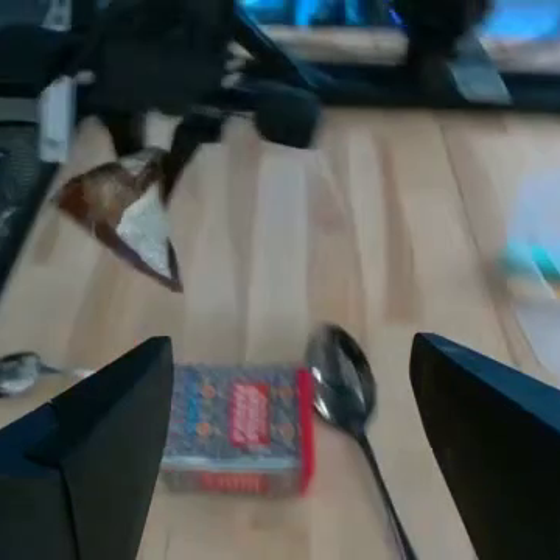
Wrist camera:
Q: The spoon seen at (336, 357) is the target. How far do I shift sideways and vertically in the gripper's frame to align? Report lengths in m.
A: To center the spoon seen at (336, 357) on the tool axis, the gripper moves 0.041 metres right and 0.104 metres down.
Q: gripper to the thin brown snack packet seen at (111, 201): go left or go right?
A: The thin brown snack packet seen at (111, 201) is positioned to the gripper's left.
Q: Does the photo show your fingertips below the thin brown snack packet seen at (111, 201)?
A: Yes.
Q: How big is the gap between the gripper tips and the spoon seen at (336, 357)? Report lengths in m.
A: The straight-line distance between the gripper tips and the spoon seen at (336, 357) is 0.217 metres.
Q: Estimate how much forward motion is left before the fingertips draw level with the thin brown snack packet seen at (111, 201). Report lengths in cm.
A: The along-axis distance from the fingertips to the thin brown snack packet seen at (111, 201) works out to 17.0 centimetres.
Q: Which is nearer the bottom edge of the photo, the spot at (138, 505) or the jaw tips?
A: The spot at (138, 505) is nearer the bottom of the photo than the jaw tips.
